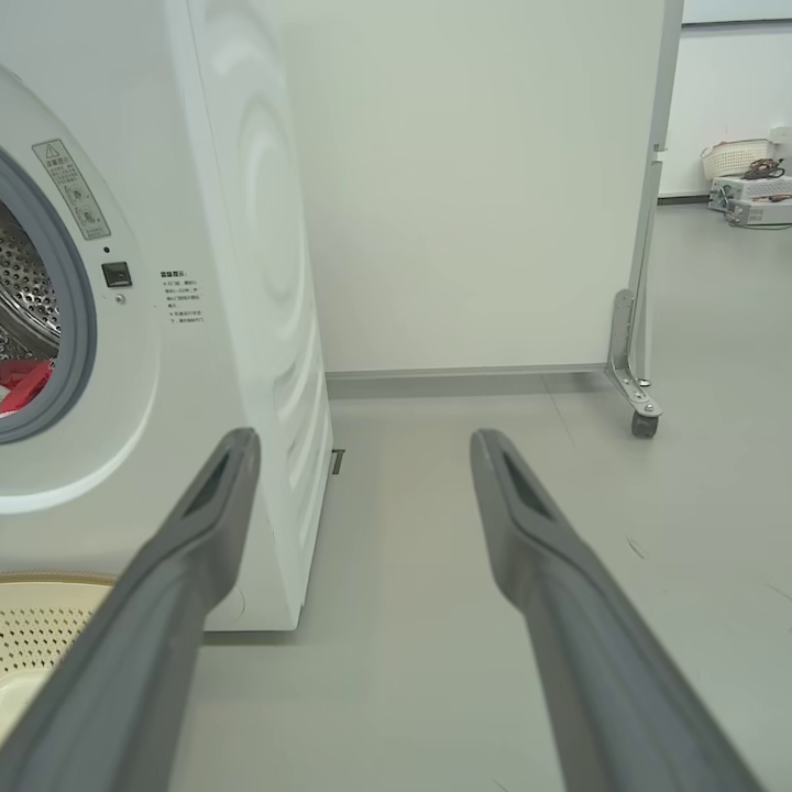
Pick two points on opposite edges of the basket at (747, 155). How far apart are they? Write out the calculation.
Physical size ≈ 32.0 cm
Edges: (701, 163), (773, 152)
Size in the image = √((773 - 701)² + (163 - 152)²) = 73 px
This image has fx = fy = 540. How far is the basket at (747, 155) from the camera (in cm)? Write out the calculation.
Distance from the camera = focal length × physical size / size in the image = 540 × 32.0 / 73 = 236.7 cm
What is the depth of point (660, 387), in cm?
116.5
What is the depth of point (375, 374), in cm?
114.2
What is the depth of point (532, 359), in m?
1.114
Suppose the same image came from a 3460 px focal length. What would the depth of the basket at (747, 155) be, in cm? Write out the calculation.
Distance from the camera = focal length × physical size / size in the image = 3460 × 32.0 / 73 = 1516.7 cm
